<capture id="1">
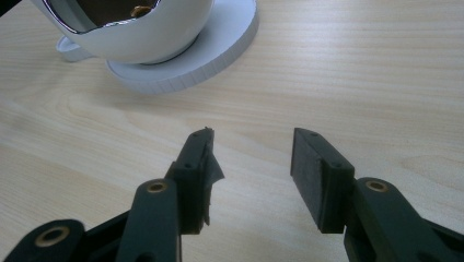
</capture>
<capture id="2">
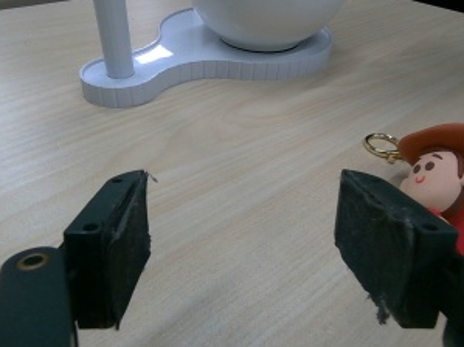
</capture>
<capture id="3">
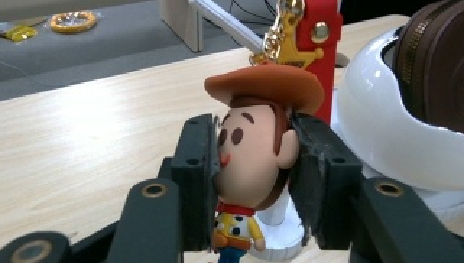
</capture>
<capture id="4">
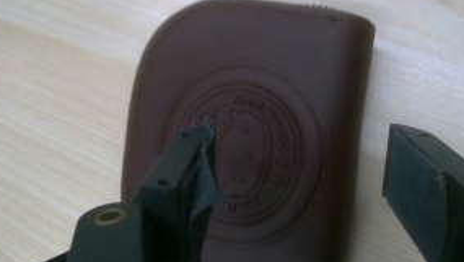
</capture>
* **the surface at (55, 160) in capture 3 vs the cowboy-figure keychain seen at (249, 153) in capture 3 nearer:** the cowboy-figure keychain seen at (249, 153) in capture 3
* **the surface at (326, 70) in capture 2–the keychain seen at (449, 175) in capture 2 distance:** 17 centimetres
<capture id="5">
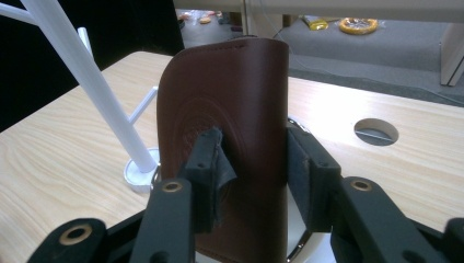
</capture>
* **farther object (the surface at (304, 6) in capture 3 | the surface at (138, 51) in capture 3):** the surface at (138, 51) in capture 3
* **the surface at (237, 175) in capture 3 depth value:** 9 centimetres
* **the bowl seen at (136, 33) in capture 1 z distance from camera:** 16 centimetres
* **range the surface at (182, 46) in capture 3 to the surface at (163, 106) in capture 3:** 156 centimetres
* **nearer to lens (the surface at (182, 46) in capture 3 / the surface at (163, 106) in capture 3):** the surface at (163, 106) in capture 3
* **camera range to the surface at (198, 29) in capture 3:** 167 centimetres
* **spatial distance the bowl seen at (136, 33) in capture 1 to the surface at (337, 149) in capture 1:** 15 centimetres
